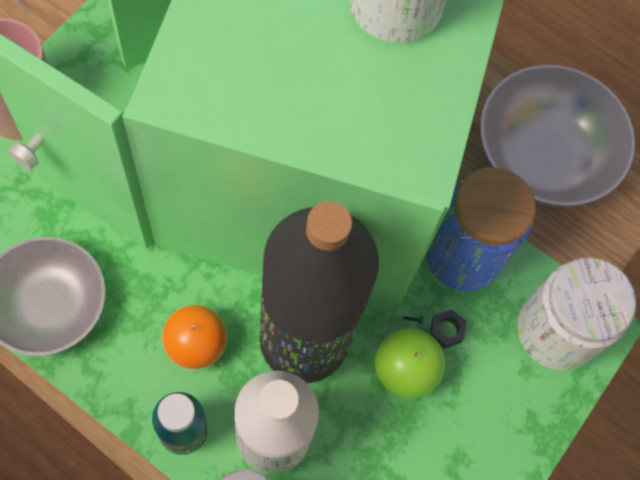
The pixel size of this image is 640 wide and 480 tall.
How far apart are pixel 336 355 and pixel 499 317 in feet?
0.661

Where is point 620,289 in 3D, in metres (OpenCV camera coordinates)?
(0.269, 0.044, 0.867)

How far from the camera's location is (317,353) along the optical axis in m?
0.823

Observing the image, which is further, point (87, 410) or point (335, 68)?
point (87, 410)

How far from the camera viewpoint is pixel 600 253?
1.004 metres

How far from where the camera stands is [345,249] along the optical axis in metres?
0.680

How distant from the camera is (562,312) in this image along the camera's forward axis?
856 mm

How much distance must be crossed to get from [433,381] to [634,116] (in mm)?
1081

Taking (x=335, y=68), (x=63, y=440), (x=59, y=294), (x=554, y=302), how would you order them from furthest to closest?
(x=63, y=440) → (x=59, y=294) → (x=554, y=302) → (x=335, y=68)

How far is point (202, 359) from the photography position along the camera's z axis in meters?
0.891

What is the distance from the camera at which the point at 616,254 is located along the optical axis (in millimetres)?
1005

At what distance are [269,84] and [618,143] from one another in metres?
0.448

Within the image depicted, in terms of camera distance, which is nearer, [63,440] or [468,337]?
[468,337]

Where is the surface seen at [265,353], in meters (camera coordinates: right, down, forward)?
(-0.051, 0.107, 0.912)

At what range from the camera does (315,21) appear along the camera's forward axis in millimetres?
760

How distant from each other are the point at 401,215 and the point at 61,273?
0.384 m

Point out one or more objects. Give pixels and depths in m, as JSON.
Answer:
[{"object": "jar", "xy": [576, 313], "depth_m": 0.856}, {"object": "bottle", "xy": [315, 289], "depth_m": 0.698}]

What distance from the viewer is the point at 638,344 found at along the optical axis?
1638 millimetres
